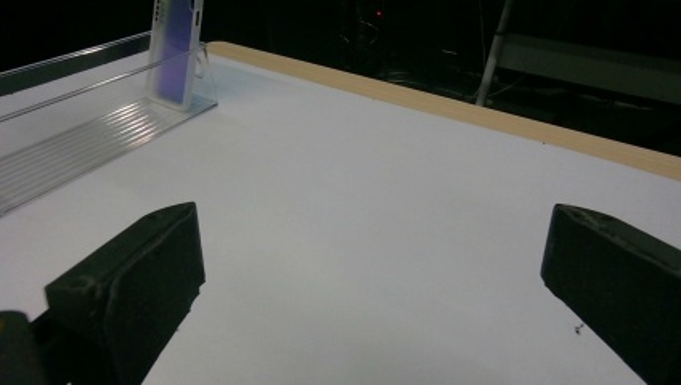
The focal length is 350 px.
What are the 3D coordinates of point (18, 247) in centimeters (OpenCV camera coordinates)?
(-24.0, 4.2, 25.9)

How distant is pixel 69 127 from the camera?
0.39m

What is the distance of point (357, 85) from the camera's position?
1.707ft

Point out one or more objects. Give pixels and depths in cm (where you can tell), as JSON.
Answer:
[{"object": "clear tray", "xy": [87, 127]}, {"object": "phone", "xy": [175, 52], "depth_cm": 39.3}]

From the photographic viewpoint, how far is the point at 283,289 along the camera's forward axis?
23.3cm

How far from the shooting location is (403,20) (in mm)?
1844

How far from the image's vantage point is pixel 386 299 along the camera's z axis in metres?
0.23

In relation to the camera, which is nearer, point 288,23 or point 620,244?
point 620,244

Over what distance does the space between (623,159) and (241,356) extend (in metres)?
0.43

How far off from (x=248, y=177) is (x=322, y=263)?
12.1cm

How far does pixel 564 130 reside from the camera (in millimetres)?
428

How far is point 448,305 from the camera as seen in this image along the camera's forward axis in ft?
0.74

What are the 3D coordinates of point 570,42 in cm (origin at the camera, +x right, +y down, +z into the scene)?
(95.7, -62.0, 143.4)

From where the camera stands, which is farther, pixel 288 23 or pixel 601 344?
pixel 288 23

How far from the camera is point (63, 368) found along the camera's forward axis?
0.05 meters

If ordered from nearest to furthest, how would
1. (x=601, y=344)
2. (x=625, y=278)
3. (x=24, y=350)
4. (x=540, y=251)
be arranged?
(x=24, y=350)
(x=625, y=278)
(x=601, y=344)
(x=540, y=251)

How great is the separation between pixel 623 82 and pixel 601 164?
1.40 m
